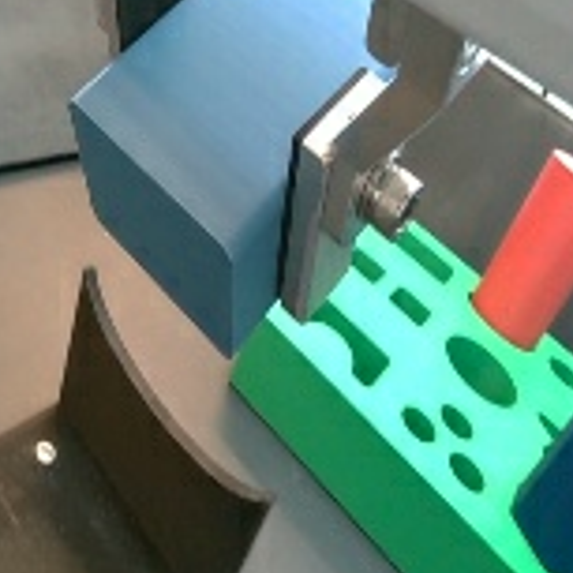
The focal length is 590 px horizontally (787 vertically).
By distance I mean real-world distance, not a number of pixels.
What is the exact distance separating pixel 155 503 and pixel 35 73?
0.978 ft

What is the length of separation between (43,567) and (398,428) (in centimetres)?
19.7

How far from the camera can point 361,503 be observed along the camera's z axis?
0.347 metres

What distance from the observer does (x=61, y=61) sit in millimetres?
461

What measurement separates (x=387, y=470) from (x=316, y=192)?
243mm

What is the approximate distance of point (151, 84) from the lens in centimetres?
12.8

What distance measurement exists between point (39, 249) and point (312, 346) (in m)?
0.190

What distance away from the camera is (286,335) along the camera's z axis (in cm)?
35.1

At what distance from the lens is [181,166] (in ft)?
0.388

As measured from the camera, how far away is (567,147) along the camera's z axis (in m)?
0.574

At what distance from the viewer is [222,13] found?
0.139m

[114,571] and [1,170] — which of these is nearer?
[114,571]

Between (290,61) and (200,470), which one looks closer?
(290,61)

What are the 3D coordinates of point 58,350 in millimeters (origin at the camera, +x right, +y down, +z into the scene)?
(-136, 28, 332)

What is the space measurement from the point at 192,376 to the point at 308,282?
253 mm

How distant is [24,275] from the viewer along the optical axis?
357mm

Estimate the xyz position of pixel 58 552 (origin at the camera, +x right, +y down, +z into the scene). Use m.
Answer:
(-0.102, 0.090, 0.249)

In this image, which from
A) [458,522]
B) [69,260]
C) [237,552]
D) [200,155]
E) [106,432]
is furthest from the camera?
[69,260]

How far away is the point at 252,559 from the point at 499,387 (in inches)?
8.73

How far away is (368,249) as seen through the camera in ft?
1.529

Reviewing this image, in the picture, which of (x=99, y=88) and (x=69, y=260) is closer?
(x=99, y=88)

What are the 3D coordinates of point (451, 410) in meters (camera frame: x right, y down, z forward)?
(0.101, 0.058, 0.381)

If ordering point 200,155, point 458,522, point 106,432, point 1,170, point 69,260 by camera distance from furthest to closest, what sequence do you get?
point 1,170 > point 69,260 > point 458,522 > point 106,432 > point 200,155
